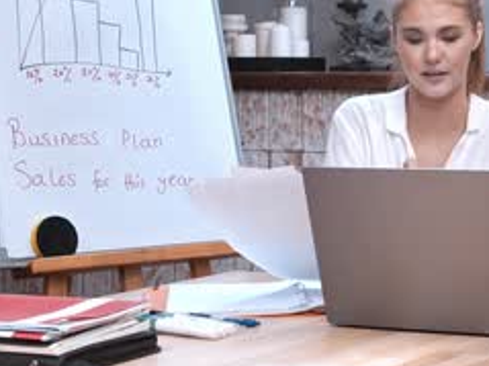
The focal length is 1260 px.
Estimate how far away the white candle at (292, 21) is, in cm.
385.0
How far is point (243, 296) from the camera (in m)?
1.809
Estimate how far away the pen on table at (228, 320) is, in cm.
164.3
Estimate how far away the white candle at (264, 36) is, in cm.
382.0
